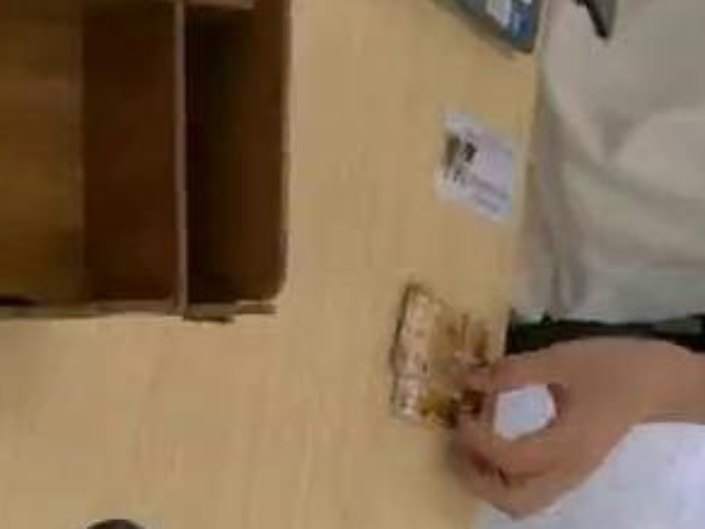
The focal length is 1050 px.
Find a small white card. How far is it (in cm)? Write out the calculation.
Location: (476, 163)
Endpoints: (472, 209), (486, 130)
Apparent size = √((486 - 472)² + (209 - 130)²) = 80 px
Real size ≈ 5.3 cm
Distance = focal length · real size / apparent size = 1050 · 5.3 / 80 = 69.6 cm
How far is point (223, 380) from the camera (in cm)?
52.1
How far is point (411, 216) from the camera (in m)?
0.628
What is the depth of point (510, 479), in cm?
67.9
